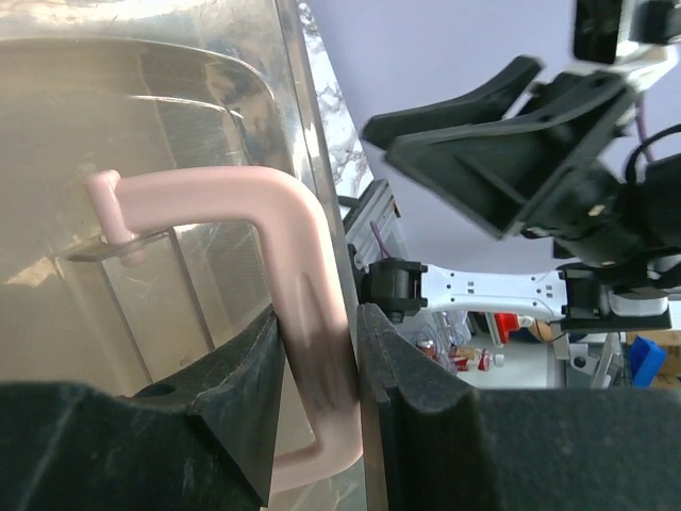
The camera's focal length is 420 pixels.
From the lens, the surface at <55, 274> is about 7.1 in away.
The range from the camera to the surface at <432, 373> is 3.3 in.
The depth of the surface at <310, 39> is 26.2 in.
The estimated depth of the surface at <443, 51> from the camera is 26.0 in.
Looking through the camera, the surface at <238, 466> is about 2.9 in away.
